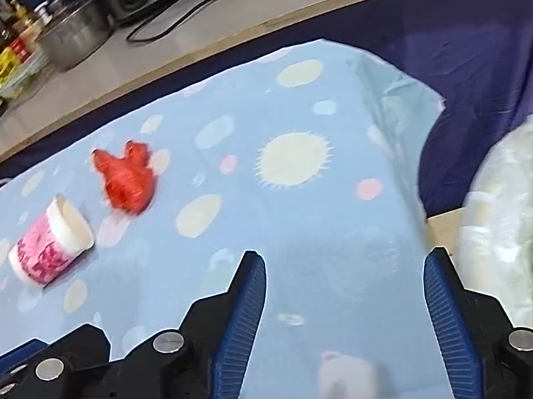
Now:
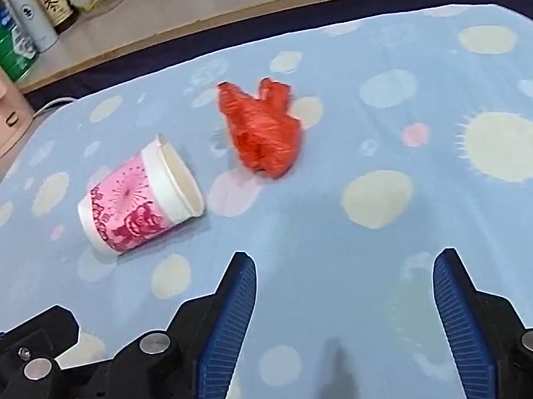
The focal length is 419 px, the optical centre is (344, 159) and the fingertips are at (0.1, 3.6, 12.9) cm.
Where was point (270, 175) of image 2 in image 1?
[134, 212]
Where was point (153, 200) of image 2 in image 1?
[54, 241]
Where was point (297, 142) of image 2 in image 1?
[151, 184]
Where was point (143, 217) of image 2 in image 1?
[50, 254]
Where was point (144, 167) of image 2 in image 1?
[47, 219]
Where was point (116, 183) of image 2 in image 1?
[32, 234]
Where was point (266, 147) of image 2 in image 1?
[126, 192]
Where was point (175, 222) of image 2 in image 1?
[73, 256]
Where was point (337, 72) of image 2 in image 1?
[184, 126]
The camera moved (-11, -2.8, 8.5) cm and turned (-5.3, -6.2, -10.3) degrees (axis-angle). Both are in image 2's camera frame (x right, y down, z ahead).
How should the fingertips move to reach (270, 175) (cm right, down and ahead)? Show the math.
In image 1: (134, 212)
Lens distortion: too large to triangulate
Estimated depth ≈ 29.2 cm
Right of the camera = (x - centre x) · depth / focal length = (270 - 344) · 29.2 / 419 = -5.2 cm
Down from the camera = (y - centre y) · depth / focal length = (175 - 159) · 29.2 / 419 = 1.1 cm
Offset = (right, down, depth) - fingertips = (-5.2, 1.1, 29.2) - (0.1, 3.6, 12.9) = (-5.3, -2.5, 16.3) cm
Would closing now pinch that exact spot? no
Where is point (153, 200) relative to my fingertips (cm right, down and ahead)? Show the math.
In image 1: (54, 241)
Lens distortion: too large to triangulate
Estimated depth ≈ 25.6 cm
Right of the camera ≈ -12.7 cm
Down from the camera ≈ 2.7 cm
Offset = (right, down, depth) - fingertips = (-12.7, 2.7, 25.6) - (0.1, 3.6, 12.9) = (-12.8, -0.9, 12.7) cm
Would closing now pinch that exact spot? no
